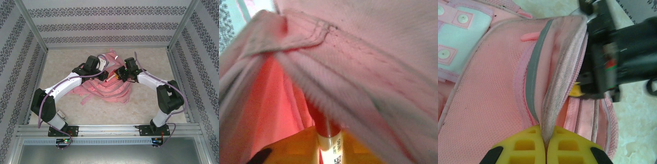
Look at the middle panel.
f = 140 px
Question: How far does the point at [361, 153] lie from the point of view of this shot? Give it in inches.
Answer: Roughly 2.5 in from the viewpoint.

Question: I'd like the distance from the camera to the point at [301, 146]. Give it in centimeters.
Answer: Estimated at 7.1 cm.

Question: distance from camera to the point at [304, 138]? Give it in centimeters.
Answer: It's 7.5 cm away.

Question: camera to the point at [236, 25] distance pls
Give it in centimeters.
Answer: Looks like 47.4 cm.

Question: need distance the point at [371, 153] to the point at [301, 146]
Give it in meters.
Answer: About 0.035 m apart.

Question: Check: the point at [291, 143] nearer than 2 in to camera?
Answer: no

